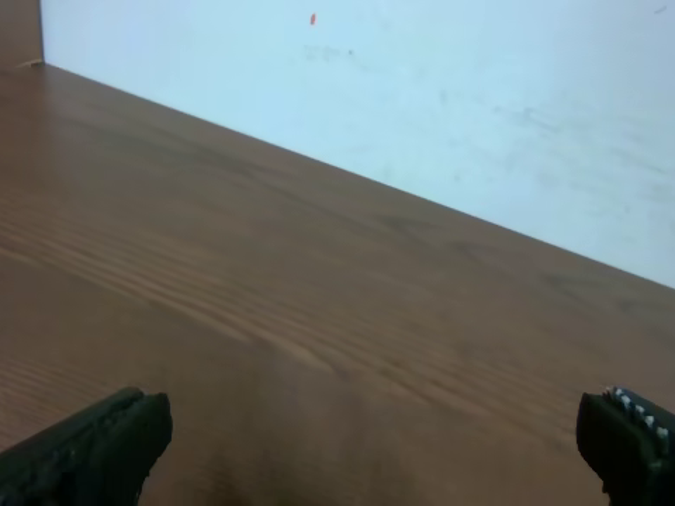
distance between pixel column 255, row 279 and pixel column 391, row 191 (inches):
10.9
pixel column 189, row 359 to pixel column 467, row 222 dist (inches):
15.8
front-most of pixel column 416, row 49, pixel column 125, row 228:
pixel column 125, row 228
